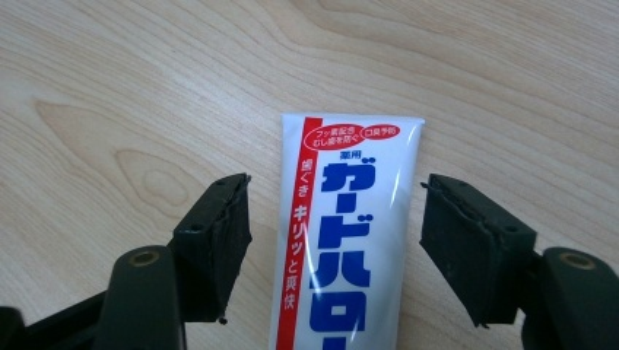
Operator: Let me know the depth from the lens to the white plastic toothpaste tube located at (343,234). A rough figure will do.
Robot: Somewhere near 11 cm.
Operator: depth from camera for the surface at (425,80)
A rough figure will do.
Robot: It's roughly 15 cm from the lens.
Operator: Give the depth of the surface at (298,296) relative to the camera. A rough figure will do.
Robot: Approximately 11 cm.
